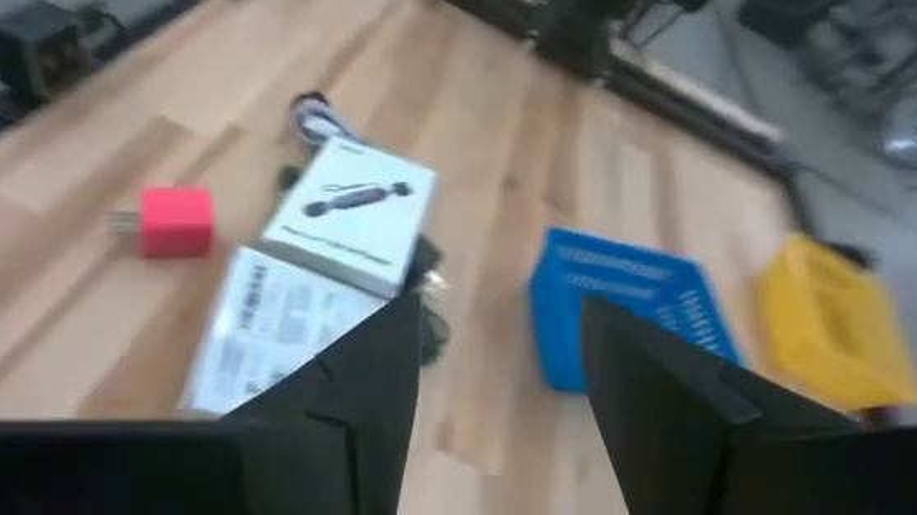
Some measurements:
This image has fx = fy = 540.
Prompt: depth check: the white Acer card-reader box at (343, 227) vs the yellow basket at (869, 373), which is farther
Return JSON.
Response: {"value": "yellow basket"}

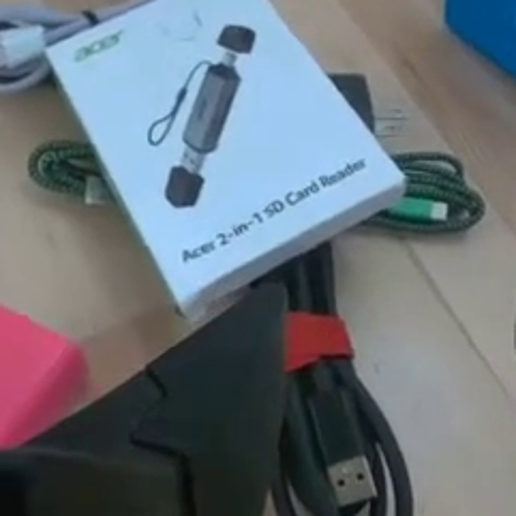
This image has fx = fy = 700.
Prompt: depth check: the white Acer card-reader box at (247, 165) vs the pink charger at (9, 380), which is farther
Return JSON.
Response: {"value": "white Acer card-reader box"}

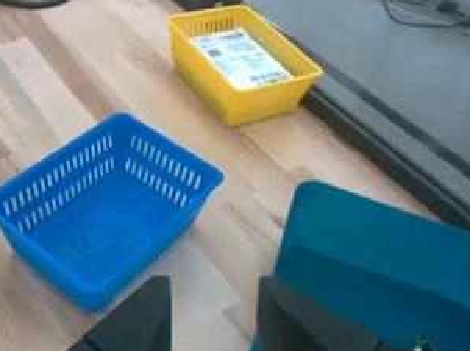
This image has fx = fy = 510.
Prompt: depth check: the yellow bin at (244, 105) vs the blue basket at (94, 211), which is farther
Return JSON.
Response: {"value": "yellow bin"}

